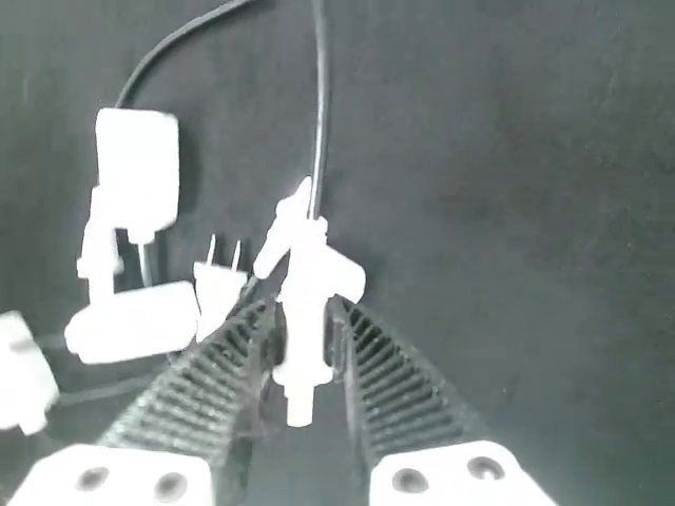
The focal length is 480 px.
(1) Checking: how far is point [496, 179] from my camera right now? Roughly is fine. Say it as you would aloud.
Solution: Twenty-two centimetres
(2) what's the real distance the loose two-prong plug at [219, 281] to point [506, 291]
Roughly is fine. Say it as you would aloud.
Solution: Fourteen centimetres
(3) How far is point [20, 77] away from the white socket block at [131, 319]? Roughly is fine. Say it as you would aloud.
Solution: Thirteen centimetres
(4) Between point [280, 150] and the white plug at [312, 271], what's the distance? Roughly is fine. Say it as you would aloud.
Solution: Eleven centimetres
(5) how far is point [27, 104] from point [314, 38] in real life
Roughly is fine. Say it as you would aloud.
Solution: Fourteen centimetres
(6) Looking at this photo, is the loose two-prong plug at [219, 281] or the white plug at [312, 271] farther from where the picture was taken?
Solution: The loose two-prong plug
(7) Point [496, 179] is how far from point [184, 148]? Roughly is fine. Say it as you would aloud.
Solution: Fifteen centimetres
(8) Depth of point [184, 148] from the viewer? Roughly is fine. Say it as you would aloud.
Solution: Twenty-three centimetres
